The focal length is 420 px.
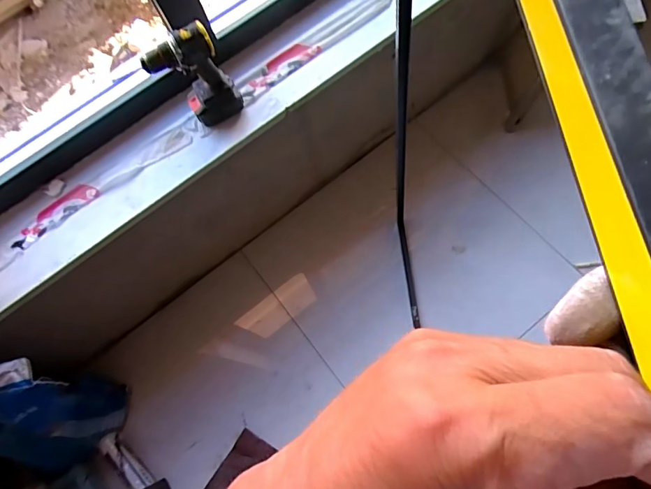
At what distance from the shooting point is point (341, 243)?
5.537ft

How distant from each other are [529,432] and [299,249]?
59.89 inches

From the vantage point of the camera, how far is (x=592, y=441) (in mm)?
99

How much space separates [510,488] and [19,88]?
2.238 meters

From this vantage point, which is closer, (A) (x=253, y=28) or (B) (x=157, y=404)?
(A) (x=253, y=28)

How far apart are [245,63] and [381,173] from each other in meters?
0.695

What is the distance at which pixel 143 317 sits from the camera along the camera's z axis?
134.9cm

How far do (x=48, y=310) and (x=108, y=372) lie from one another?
0.306 metres

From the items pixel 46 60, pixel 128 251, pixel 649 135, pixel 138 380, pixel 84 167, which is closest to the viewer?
pixel 649 135

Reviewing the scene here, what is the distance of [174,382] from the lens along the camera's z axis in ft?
4.671

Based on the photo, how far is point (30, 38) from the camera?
5.659 ft

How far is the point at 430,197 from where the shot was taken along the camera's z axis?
5.526ft

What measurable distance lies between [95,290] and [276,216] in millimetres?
587

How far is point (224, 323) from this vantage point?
1558 mm

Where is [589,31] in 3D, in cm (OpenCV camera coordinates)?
(9.7, -7.9, 15.7)

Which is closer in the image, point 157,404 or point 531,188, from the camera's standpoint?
point 157,404

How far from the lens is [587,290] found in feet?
0.513

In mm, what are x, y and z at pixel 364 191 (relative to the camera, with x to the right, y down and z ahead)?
(146, -201, 1597)

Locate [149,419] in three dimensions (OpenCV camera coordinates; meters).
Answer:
(-0.545, 0.543, 1.318)

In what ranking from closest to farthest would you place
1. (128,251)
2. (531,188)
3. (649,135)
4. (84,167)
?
(649,135), (84,167), (128,251), (531,188)

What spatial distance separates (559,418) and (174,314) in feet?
4.761

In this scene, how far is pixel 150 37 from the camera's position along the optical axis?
1.856 m

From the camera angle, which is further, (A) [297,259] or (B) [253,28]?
(A) [297,259]
